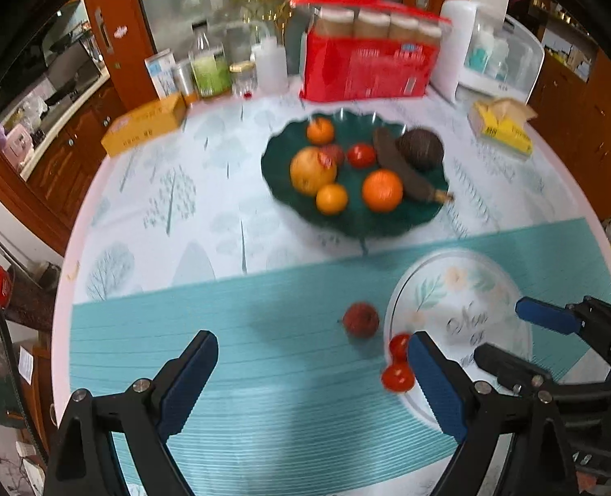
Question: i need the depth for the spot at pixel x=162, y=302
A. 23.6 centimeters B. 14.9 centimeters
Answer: A

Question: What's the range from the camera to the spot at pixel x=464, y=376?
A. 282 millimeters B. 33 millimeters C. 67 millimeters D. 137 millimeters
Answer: C

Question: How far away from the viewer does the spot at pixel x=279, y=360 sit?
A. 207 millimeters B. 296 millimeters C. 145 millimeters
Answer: A

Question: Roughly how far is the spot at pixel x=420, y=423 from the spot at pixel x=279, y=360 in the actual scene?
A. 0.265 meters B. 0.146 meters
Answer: B

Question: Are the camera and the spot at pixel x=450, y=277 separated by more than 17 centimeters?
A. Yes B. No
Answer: A

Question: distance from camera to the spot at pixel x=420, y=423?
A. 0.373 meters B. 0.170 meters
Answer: B

